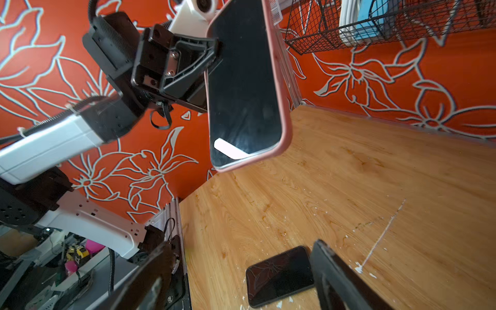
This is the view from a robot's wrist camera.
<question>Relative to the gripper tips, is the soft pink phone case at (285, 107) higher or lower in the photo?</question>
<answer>higher</answer>
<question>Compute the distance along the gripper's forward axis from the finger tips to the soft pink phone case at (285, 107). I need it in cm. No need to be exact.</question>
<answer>~4 cm</answer>
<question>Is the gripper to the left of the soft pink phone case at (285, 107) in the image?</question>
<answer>yes</answer>
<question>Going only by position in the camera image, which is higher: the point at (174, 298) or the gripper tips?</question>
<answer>the gripper tips</answer>
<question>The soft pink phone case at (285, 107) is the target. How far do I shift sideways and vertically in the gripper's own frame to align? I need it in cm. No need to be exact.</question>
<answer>3 cm right and 6 cm up</answer>
